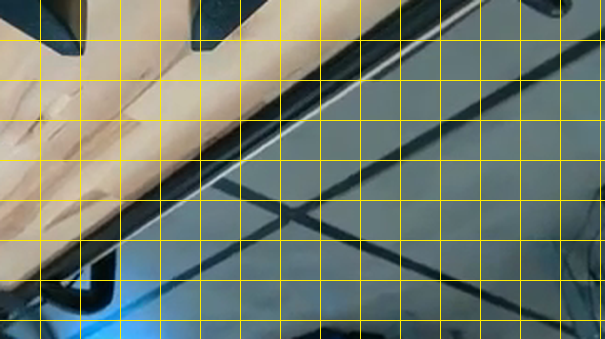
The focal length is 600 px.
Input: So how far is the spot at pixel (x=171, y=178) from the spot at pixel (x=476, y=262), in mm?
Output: 2721 mm.
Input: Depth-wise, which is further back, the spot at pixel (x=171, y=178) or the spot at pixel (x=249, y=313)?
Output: The spot at pixel (x=249, y=313).
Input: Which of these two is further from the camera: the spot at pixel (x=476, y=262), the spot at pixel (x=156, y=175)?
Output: The spot at pixel (x=476, y=262).
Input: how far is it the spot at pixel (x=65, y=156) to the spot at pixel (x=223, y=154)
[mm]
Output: 149 mm.
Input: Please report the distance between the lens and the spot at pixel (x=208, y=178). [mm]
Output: 587 mm.
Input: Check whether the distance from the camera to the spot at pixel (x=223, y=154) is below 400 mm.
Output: No.
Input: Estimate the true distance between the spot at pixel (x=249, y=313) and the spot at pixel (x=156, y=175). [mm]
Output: 2781 mm.
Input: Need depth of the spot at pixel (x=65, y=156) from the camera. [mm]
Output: 539 mm.
